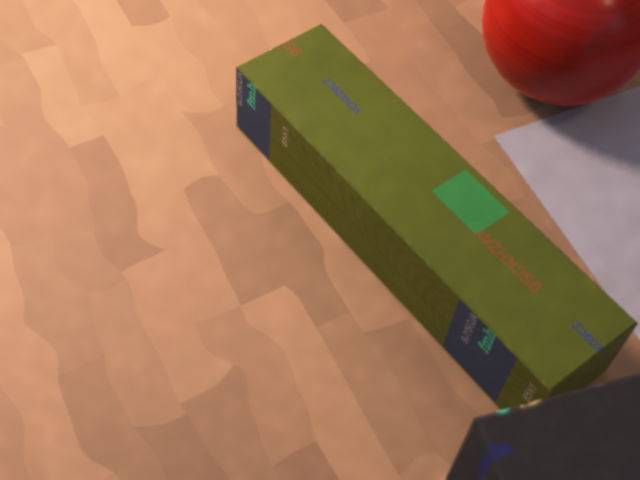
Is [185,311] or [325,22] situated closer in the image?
[185,311]

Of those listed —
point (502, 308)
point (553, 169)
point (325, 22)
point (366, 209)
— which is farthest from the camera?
point (325, 22)

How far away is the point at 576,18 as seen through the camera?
1.305 feet

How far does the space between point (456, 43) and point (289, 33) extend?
7.9 cm

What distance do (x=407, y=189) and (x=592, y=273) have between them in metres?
0.09

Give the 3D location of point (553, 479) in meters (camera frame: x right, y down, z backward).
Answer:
(0.044, 0.045, -0.187)

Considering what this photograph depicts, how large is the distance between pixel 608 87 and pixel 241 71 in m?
0.15

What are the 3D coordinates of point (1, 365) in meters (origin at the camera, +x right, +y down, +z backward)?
(-0.116, 0.046, -0.363)

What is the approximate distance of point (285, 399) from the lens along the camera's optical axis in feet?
1.19

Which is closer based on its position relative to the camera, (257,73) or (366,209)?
(366,209)

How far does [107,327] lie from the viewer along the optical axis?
14.73 inches

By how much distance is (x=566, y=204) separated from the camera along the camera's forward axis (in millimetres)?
420

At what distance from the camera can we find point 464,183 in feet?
1.23

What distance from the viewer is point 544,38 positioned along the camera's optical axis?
0.40 metres

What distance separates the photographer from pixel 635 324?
346 millimetres

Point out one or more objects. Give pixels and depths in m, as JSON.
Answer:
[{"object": "box", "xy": [428, 223], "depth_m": 0.364}]

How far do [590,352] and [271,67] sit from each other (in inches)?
6.59

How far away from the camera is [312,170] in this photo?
392mm
